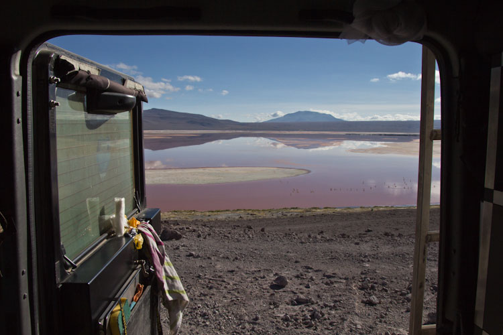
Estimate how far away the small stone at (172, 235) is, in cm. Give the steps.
Edges: (160, 235), (182, 235)
Actual span ≈ 33.6 cm
Apparent span = 182 − 160 = 22 px
Focal length ≈ 390 px
Distance from the camera = focal length × actual span / apparent span = 390 × 33.6 / 22 = 595.6 cm
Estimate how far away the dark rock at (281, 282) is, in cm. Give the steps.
Edges: (273, 282), (288, 282)
Actual span ≈ 16.8 cm
Apparent span = 288 − 273 = 15 px
Distance from the camera = focal length × actual span / apparent span = 390 × 16.8 / 15 = 436.8 cm
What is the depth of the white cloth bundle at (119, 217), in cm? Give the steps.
Edges: (120, 197), (120, 236)
Actual span ≈ 24.4 cm
Apparent span = 236 − 197 = 39 px
Distance from the camera = focal length × actual span / apparent span = 390 × 24.4 / 39 = 244.0 cm
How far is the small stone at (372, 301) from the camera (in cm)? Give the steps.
Edges: (363, 301), (380, 301)
Actual span ≈ 16.4 cm
Apparent span = 380 − 363 = 17 px
Distance from the camera = focal length × actual span / apparent span = 390 × 16.4 / 17 = 376.2 cm
